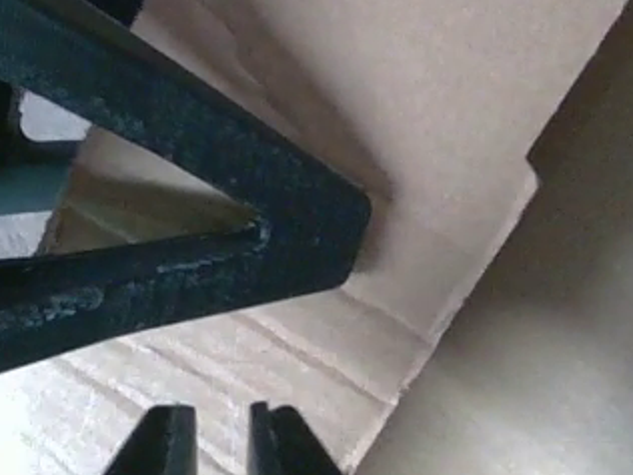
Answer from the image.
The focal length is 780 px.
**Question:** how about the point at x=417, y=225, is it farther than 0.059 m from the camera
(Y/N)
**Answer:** Y

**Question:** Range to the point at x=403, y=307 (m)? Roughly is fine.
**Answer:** 0.12 m

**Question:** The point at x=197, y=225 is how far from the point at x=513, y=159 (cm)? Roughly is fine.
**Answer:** 5 cm

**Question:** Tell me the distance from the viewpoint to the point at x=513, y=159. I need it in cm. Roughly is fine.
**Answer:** 11 cm

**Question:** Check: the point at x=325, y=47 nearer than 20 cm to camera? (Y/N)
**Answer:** Y

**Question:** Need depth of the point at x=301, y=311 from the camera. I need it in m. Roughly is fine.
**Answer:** 0.12 m

